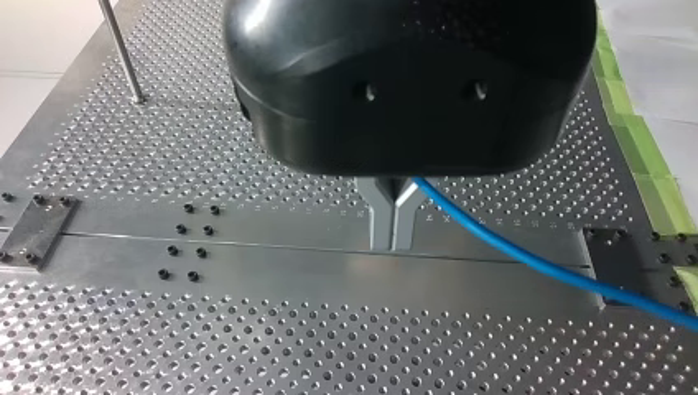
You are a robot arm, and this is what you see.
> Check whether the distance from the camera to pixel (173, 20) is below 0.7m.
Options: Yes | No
No
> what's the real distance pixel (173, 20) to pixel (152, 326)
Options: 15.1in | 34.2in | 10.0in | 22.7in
22.7in
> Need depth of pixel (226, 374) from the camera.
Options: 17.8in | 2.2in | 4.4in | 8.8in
17.8in
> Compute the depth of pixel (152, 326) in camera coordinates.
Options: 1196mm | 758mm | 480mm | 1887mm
480mm
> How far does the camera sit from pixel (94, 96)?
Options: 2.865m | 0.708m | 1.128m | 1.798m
0.708m
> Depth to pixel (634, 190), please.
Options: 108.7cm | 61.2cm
61.2cm
